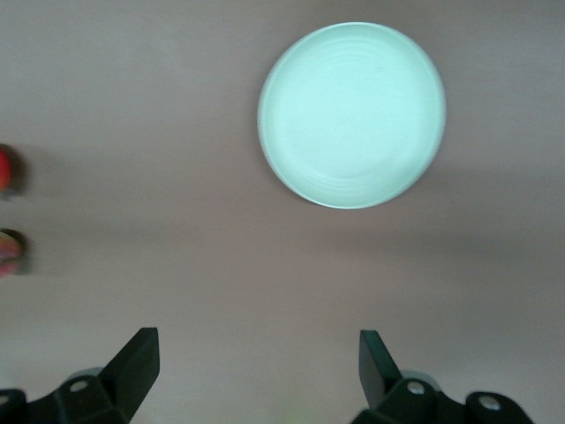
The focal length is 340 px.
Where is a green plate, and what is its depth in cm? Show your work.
Position in the image: (351, 114)
Endpoints: (258, 115), (445, 115)
Apparent size = 445 - 258 = 187 px
True size ≈ 24.1 cm
Distance from the camera = focal length × true size / apparent size = 340 × 24.1 / 187 = 43.8 cm
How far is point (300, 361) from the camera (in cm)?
56.7
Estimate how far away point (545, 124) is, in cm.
43.1
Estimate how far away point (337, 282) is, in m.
0.519
